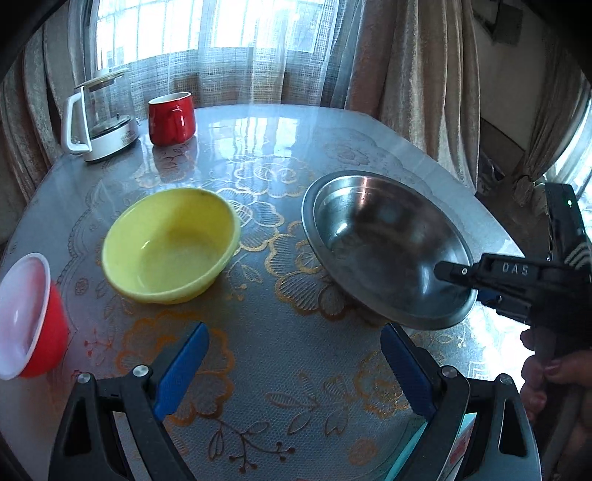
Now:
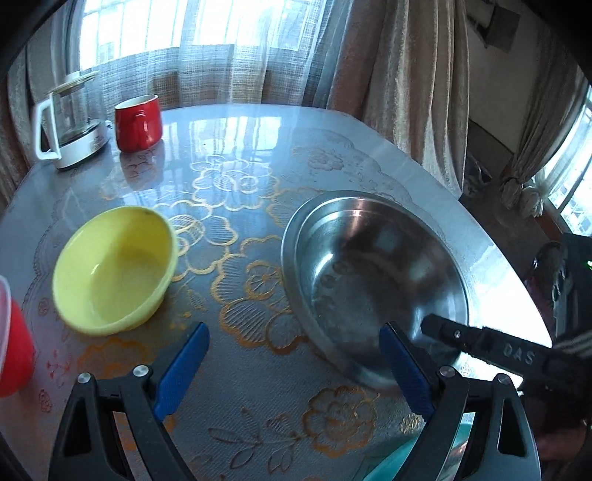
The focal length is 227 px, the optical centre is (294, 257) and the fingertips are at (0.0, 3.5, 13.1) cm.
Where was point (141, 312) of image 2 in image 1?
[201, 282]
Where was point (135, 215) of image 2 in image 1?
[190, 196]
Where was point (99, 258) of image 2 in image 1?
[150, 236]
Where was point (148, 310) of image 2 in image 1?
[208, 280]
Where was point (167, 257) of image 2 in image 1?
[228, 233]
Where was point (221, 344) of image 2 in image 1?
[278, 312]
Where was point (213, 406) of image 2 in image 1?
[272, 370]
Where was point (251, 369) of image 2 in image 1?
[307, 335]
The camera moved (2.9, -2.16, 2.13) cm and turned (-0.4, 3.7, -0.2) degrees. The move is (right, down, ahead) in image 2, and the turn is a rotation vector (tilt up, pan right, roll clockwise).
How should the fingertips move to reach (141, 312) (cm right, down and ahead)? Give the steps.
Match in image 1: (201, 282)
Lens distortion: too large to triangulate
Depth ≈ 11.1 cm
Right of the camera ≈ -9.1 cm
Down from the camera ≈ 3.3 cm
Offset = (right, down, depth) - fingertips = (-9.1, 3.3, 11.1) - (0.0, 3.5, 13.1) = (-9.1, -0.2, -2.0) cm
Between the fingers? no
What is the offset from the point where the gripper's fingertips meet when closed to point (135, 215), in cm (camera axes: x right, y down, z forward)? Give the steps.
Match in image 1: (190, 196)
Lens distortion: too large to triangulate
Depth ≈ 15.7 cm
Right of the camera ≈ -13.5 cm
Down from the camera ≈ -3.6 cm
Offset = (right, down, depth) - fingertips = (-13.5, -3.6, 15.7) - (0.0, 3.5, 13.1) = (-13.5, -7.1, 2.6) cm
Between the fingers? no
